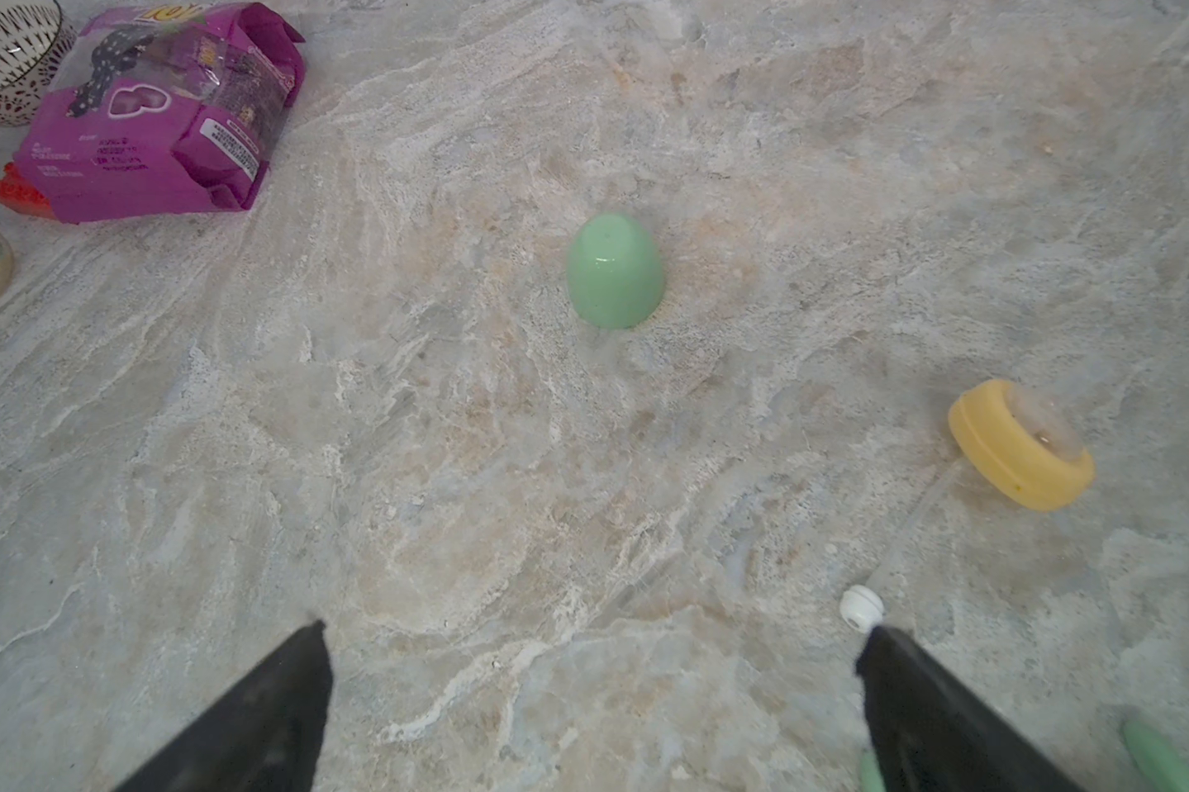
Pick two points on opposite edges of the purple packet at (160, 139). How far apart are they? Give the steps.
Actual size ≈ 14.3 cm
Opposite edges: (155, 8), (163, 213)
Apparent size = √((163 − 155)² + (213 − 8)²) = 205 px
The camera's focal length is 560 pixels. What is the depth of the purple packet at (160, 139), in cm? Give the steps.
Distance = focal length × actual size / apparent size = 560 × 14.3 / 205 = 39.1 cm
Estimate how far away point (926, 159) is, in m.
0.371
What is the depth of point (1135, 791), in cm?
24.1
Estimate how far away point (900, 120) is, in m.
0.384
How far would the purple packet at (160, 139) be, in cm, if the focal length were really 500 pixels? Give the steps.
Distance = focal length × actual size / apparent size = 500 × 14.3 / 205 = 34.9 cm
